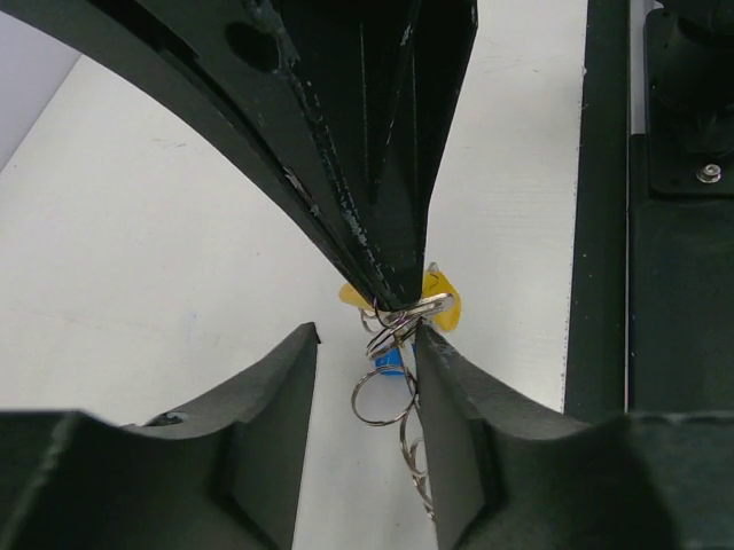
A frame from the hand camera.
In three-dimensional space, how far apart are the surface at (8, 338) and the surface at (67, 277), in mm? 79 millimetres
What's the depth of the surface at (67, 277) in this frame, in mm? 461 millimetres
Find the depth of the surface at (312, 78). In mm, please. 82 millimetres
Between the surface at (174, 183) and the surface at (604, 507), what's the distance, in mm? 515 millimetres
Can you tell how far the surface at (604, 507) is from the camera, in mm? 36 millimetres
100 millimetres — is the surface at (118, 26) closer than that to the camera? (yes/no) Yes
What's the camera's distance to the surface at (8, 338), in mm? 443 millimetres
